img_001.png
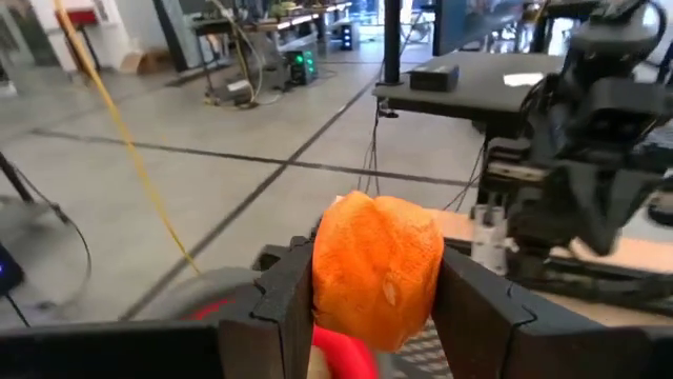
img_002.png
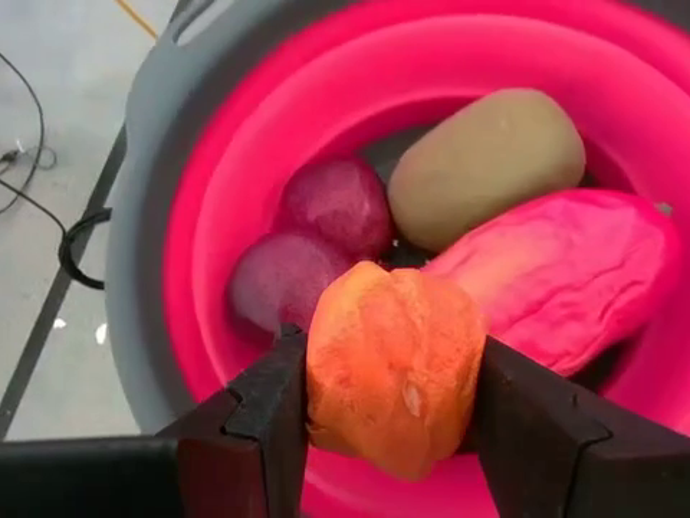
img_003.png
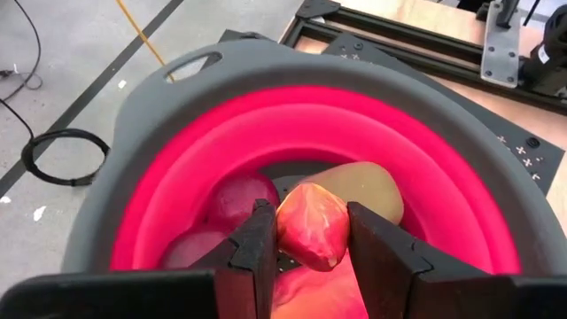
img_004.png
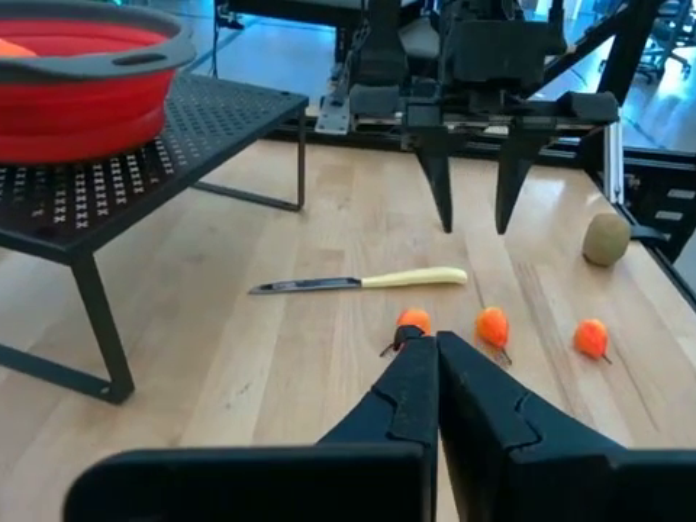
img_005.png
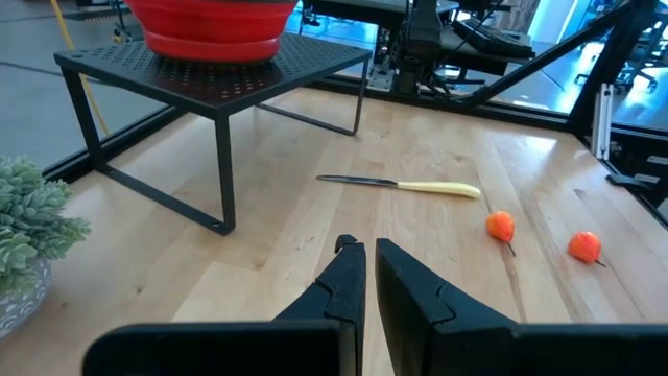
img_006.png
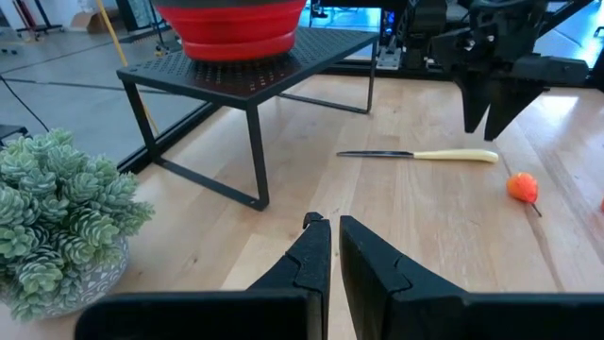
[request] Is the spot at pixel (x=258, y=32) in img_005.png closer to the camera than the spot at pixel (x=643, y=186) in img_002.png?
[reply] No.
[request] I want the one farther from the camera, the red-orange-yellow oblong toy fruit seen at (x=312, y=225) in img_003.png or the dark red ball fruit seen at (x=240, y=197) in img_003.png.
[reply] The dark red ball fruit.
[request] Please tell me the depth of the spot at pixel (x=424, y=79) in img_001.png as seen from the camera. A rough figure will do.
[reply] About 3 ft.
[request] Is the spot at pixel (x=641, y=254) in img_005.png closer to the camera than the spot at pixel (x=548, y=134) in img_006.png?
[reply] Yes.
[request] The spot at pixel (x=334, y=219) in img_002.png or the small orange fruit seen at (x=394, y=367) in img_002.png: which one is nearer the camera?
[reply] The small orange fruit seen at (x=394, y=367) in img_002.png.
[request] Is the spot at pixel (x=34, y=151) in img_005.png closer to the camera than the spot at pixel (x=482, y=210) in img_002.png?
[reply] No.
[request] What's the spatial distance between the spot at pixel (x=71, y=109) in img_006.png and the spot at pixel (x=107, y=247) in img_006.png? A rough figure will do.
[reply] About 11 ft.
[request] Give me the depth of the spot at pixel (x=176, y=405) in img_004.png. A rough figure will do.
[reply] About 1 ft.
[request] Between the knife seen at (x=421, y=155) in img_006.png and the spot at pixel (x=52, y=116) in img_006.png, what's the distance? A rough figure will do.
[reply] About 11 ft.
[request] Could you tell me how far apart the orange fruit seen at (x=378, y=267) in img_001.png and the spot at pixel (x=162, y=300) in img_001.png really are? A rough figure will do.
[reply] About 1 ft.
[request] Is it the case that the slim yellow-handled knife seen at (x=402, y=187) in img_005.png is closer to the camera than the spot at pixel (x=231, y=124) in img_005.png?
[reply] Yes.
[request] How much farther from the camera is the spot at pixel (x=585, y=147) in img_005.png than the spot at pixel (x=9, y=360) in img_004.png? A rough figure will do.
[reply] 1 ft.
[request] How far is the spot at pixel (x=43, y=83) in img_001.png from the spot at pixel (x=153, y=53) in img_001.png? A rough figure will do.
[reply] About 6 ft.
